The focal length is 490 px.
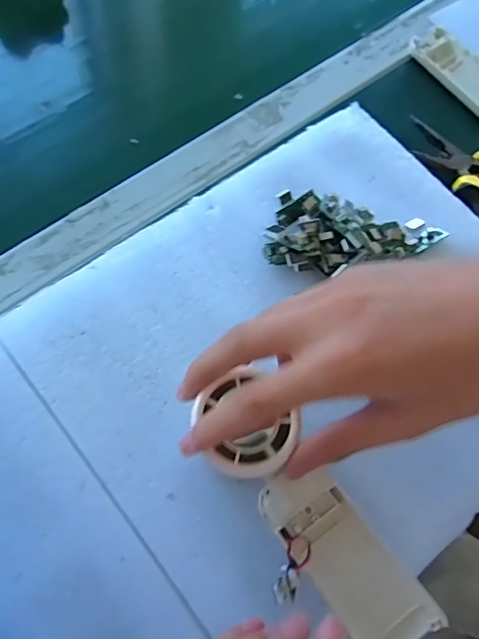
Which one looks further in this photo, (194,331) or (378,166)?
(378,166)

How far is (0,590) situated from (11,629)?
20 millimetres

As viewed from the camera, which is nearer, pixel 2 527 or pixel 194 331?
pixel 2 527

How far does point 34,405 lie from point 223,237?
16.7cm

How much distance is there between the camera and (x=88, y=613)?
24.5cm

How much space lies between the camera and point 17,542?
10.05 inches

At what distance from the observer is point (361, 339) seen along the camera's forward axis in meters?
0.195

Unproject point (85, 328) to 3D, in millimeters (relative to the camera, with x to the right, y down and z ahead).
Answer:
(-98, 6, 306)

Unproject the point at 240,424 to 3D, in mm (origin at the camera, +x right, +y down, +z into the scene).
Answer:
(0, 46, 212)

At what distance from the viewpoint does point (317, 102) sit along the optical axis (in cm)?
45.0

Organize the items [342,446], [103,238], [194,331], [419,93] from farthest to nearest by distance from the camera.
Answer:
[419,93] > [103,238] > [194,331] > [342,446]

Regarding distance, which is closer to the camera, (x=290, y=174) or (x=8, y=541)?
(x=8, y=541)

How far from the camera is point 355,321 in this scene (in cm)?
19.9

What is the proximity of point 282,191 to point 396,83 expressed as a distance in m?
0.196

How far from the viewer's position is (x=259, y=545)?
0.263 m

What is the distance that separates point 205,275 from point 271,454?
14.0 cm

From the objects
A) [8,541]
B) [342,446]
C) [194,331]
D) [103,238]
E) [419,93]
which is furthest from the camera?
[419,93]

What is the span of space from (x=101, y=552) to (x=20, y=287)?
0.639 ft

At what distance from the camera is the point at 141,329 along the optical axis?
1.023ft

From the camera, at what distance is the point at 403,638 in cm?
23.5

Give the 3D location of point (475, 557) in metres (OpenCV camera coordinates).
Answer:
(0.216, 0.220, 0.447)

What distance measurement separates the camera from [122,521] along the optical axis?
264 millimetres

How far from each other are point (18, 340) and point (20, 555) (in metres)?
0.125
